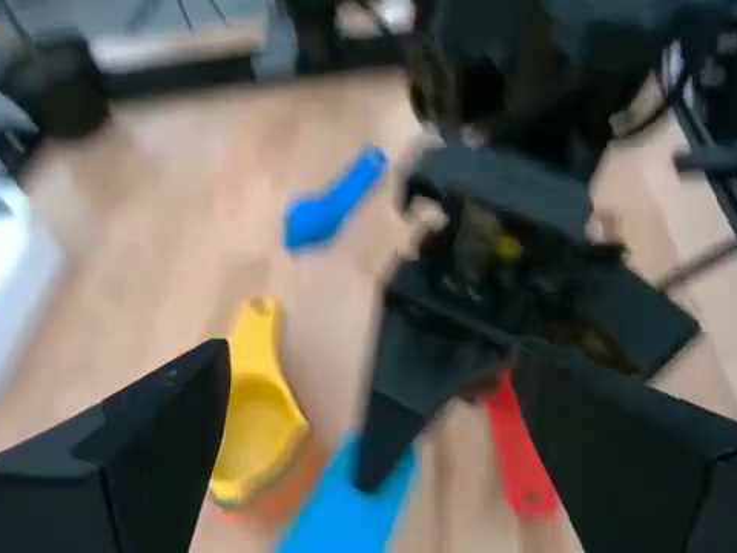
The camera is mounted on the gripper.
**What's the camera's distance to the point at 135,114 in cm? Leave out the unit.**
63.3

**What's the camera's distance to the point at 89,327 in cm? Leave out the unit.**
42.6

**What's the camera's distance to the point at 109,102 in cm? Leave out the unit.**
64.1

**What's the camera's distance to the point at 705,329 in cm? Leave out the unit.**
35.8

